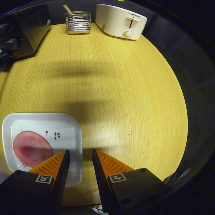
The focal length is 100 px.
1. Given pixel column 121, row 89 and pixel column 102, row 44, return the one farther from the camera.
pixel column 102, row 44
2. When you look at this picture and think about how far things are from the camera, which would you say is nearer, pixel column 137, row 166 or the flat round pinkish-red slice at column 31, row 147?
flat round pinkish-red slice at column 31, row 147
3. Measure the straight-line distance from the flat round pinkish-red slice at column 31, row 147 to the pale wood-grain counter at column 127, row 98. Use inches. Leave out the unit.
7.9
